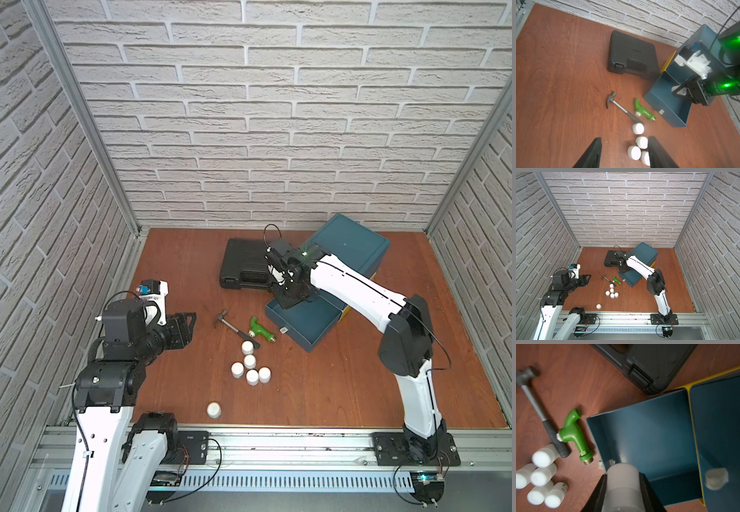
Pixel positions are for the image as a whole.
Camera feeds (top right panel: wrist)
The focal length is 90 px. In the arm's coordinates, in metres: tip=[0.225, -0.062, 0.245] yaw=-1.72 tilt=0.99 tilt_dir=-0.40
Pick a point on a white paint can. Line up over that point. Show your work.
White paint can: at (682, 91)
Spot straight below the gripper: (598, 138)
Offset right in the image ≈ 0.243 m
Offset up in the image ≈ 0.132 m
Image right, in the arm's axes = (cos(yaw), sin(yaw)) = (cos(-1.72), sin(-1.72)) = (-0.149, -0.989)
Image up, in the arm's axes = (-sin(yaw), cos(yaw)) = (0.989, -0.149)
Move = offset right × image right + offset up × image up = 0.243 × (-0.149, -0.989) + 0.132 × (0.989, -0.149) = (0.094, -0.260) m
Target = tip + move = (0.225, -0.062) + (0.094, -0.260) = (0.319, -0.322) m
Length of the move = √(0.094² + (-0.260)²) = 0.276 m
Lined up to begin with (within 0.02 m)? 0.276 ≥ 0.02, so no
